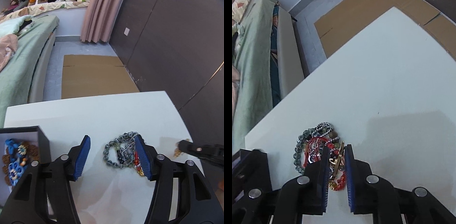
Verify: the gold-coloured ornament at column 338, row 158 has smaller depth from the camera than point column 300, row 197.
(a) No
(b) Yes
a
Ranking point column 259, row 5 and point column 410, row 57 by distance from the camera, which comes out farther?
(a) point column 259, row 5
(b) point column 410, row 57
a
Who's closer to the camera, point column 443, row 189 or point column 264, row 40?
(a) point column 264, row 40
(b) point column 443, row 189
b
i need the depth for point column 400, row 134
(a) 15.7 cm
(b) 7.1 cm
a
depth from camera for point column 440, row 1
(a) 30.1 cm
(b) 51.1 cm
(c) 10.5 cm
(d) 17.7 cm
b
